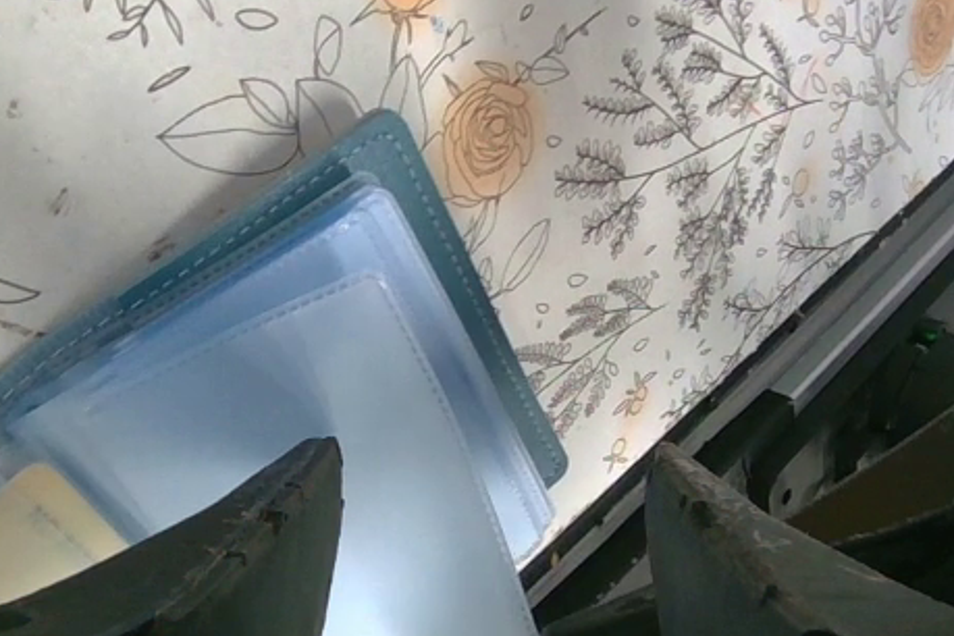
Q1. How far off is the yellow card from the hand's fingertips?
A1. 7.6 cm

